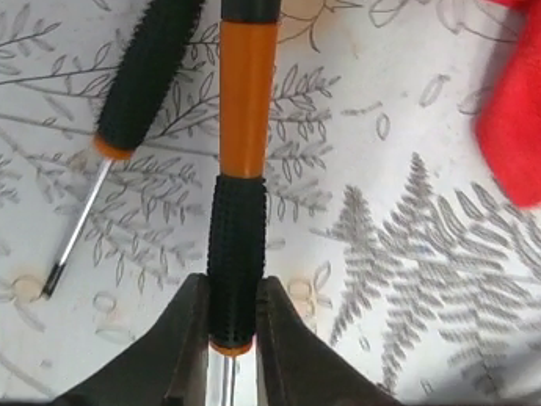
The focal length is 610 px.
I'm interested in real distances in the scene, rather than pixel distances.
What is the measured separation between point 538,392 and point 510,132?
3.35 inches

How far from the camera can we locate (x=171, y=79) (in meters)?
0.144

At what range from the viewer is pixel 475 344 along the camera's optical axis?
18.3 centimetres

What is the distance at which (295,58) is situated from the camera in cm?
15.3

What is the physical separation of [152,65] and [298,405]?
0.303 ft

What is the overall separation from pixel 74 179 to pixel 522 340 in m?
0.138

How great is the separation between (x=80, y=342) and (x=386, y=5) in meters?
0.126

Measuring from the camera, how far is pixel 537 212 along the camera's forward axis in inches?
6.68

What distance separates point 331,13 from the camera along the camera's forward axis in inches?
5.88

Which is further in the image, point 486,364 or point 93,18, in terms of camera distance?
point 486,364

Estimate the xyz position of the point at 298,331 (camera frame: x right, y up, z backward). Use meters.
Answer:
(0.005, -0.022, -0.104)

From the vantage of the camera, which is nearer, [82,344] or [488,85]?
[488,85]

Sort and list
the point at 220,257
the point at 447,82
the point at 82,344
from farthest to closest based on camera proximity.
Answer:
the point at 82,344
the point at 447,82
the point at 220,257

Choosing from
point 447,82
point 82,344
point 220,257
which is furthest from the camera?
point 82,344

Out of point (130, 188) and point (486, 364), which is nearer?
point (130, 188)

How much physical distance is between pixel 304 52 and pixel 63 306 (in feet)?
0.322

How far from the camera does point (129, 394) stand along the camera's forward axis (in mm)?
77

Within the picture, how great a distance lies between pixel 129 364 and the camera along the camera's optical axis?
0.292 ft

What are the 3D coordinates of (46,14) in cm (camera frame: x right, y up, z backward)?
(-5.5, 4.6, -14.7)

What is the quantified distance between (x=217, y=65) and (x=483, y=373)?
0.399ft

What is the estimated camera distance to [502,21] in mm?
151

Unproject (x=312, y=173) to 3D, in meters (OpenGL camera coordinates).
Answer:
(0.011, 0.008, -0.163)

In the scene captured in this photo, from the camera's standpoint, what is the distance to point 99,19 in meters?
0.147
